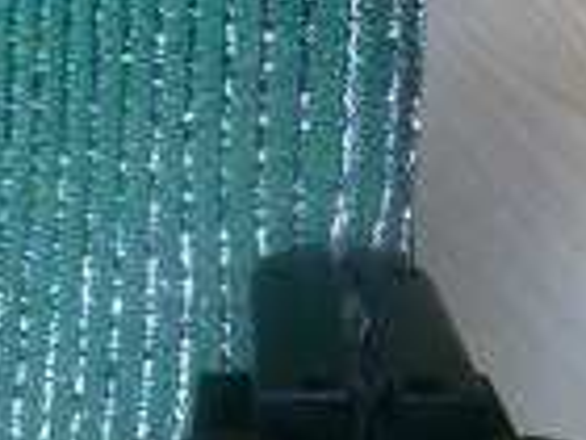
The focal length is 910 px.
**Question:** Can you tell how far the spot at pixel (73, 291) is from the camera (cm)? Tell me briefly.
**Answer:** Around 13.8 cm.

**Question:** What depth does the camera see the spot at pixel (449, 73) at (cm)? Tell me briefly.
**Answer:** Roughly 21.3 cm from the viewpoint.

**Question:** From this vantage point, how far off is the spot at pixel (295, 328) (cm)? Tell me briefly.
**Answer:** Approximately 9.0 cm.

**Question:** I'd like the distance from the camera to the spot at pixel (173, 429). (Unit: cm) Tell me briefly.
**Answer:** Maybe 12.3 cm.

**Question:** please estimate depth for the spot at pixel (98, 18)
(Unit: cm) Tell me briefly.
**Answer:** Maybe 14.0 cm.

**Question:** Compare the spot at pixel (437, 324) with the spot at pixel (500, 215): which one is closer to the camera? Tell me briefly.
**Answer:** The spot at pixel (437, 324) is the nearer one.

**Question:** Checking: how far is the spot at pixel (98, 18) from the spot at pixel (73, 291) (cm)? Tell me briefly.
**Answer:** Looks like 4.2 cm.

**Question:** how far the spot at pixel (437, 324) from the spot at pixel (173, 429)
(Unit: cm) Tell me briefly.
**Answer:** Roughly 4.9 cm.

